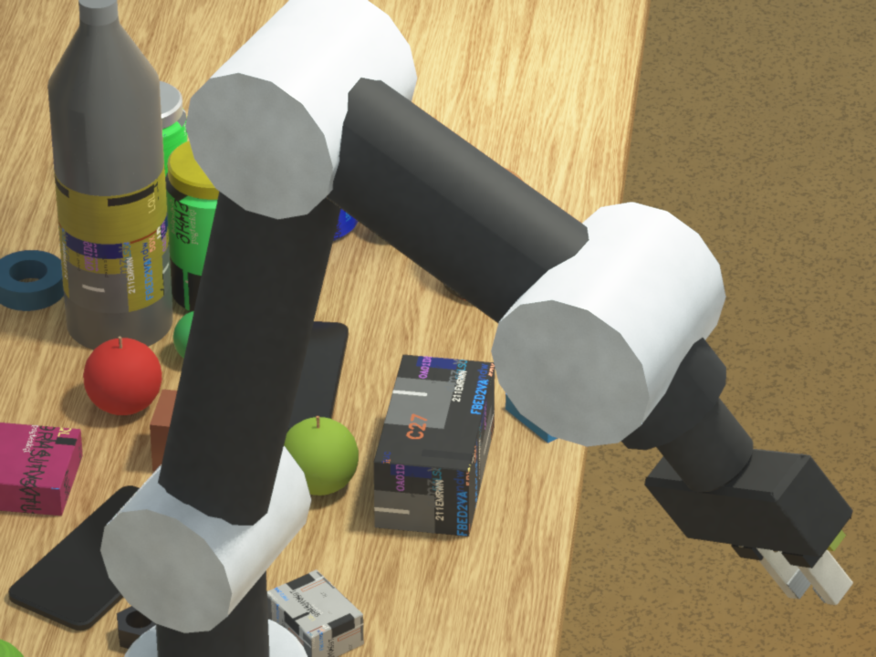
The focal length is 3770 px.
How far back from the lens is pixel (323, 529)? [feet]
=> 9.5 ft.
please estimate depth for the bottle @ (109, 184)
[feet]
=> 9.8 ft.
From where this photo was taken, how far away is the box @ (434, 445)? [feet]
=> 9.4 ft.
